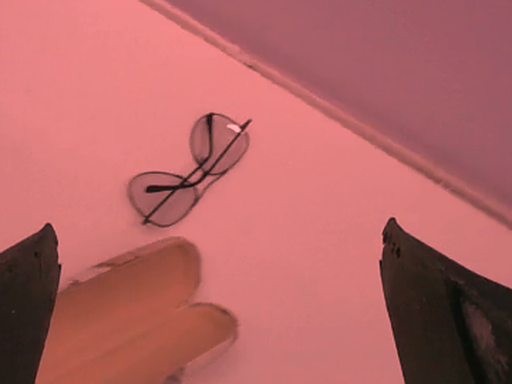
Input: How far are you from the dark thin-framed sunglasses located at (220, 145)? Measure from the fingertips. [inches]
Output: 14.1
